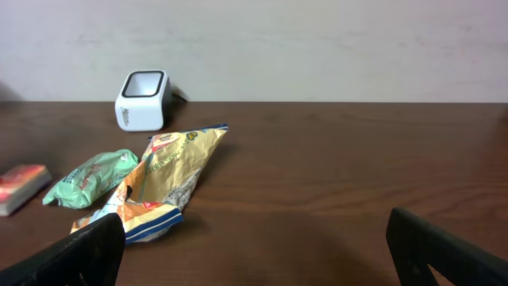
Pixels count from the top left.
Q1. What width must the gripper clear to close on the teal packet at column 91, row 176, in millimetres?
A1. 50 millimetres

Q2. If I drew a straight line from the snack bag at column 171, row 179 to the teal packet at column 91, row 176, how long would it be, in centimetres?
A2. 10.1 centimetres

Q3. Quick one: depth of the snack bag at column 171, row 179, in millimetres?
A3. 336 millimetres

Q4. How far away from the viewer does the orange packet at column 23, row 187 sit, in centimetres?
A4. 32.5 centimetres

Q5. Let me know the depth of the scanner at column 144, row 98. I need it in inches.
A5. 18.7 inches

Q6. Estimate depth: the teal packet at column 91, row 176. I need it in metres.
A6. 0.329 metres

